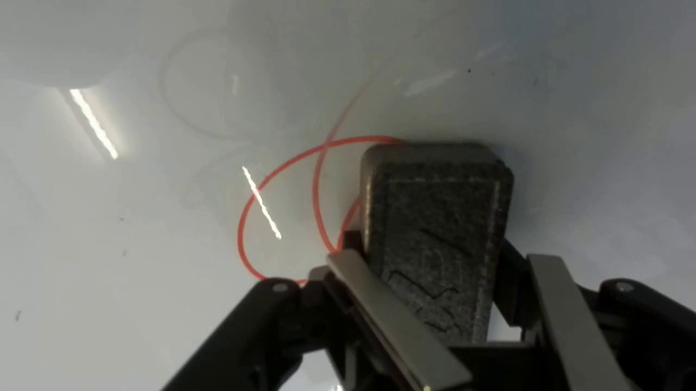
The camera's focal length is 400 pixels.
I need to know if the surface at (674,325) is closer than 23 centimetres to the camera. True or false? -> True.
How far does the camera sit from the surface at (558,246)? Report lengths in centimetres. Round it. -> The surface at (558,246) is at a depth of 18 centimetres.
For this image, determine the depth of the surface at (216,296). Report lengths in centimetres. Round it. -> From the viewpoint of this photo, the surface at (216,296) is 18 centimetres away.
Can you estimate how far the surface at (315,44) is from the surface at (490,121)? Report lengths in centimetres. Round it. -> In the real scene, the surface at (490,121) and the surface at (315,44) are separated by 7 centimetres, point to point.
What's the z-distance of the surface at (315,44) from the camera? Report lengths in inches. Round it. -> The surface at (315,44) sits 6 inches from the camera.
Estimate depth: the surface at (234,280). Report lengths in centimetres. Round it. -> From where the picture was taken, the surface at (234,280) is about 18 centimetres away.
